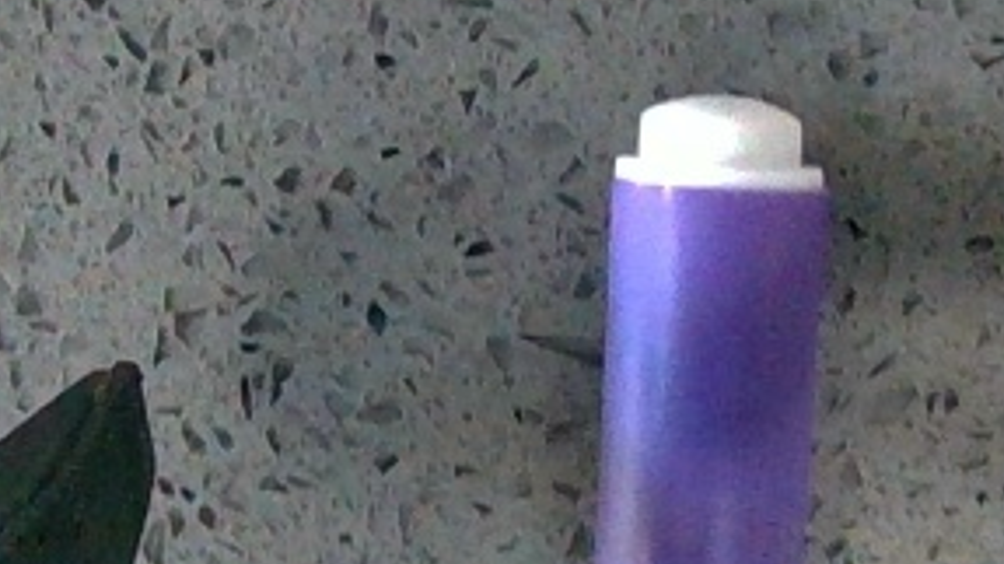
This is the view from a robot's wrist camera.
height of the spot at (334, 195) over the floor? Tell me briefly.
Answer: Its height is 0.000 metres.
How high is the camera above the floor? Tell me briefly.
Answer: It's 0.107 metres up.
